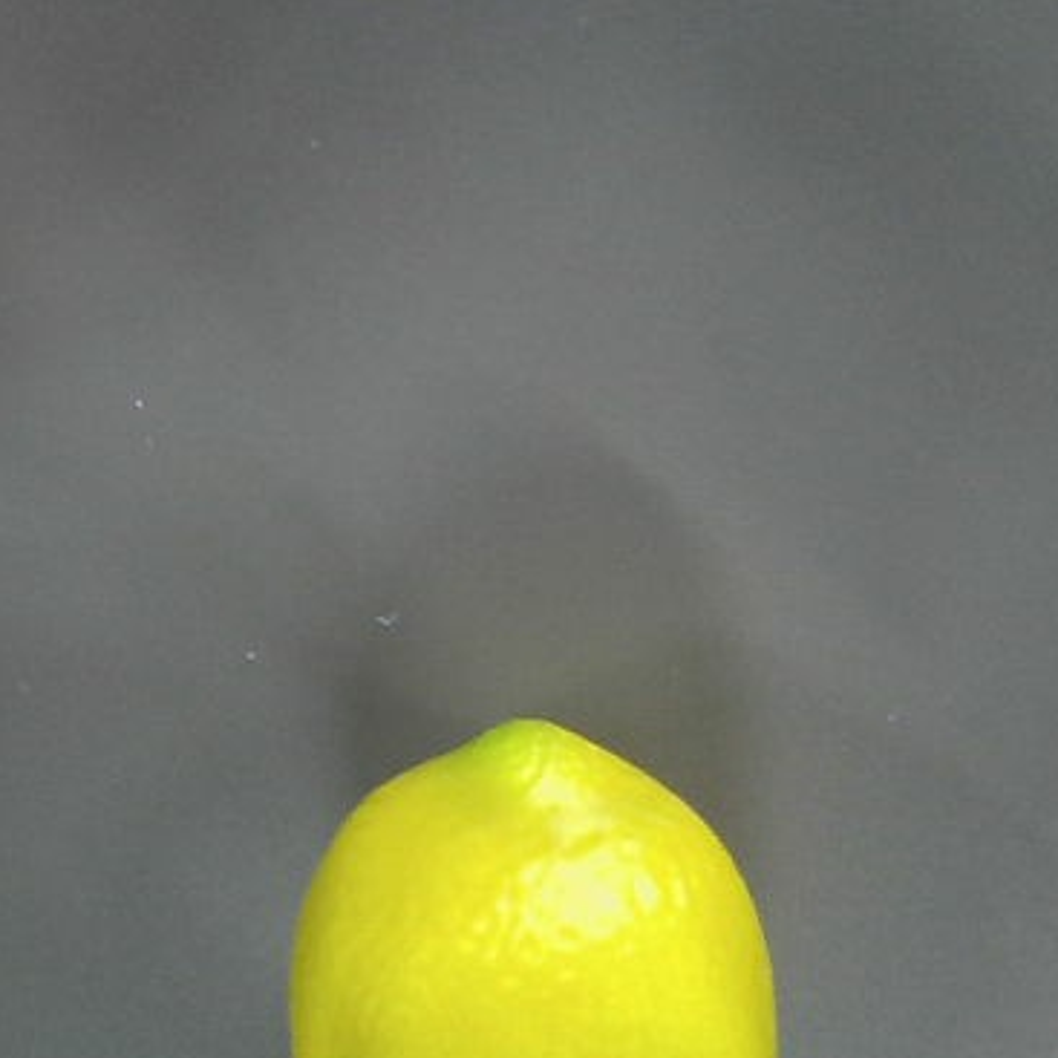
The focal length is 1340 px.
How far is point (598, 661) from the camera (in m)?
0.206
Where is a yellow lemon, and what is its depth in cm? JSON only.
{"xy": [534, 958], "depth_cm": 15.7}
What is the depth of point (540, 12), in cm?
19.6
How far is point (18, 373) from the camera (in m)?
0.216
